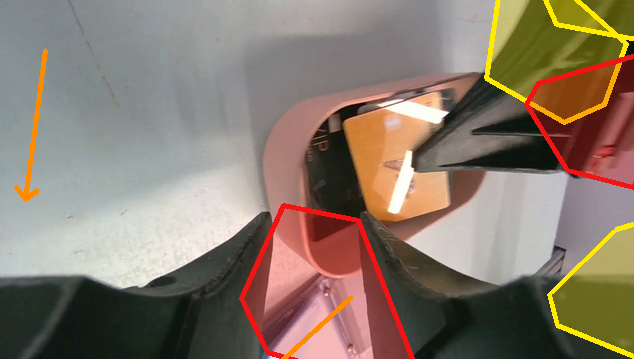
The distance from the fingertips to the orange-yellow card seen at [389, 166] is 6.8 cm.
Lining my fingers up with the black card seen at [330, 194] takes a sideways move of 0.9 cm to the right.
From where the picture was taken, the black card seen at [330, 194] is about 21.2 cm away.
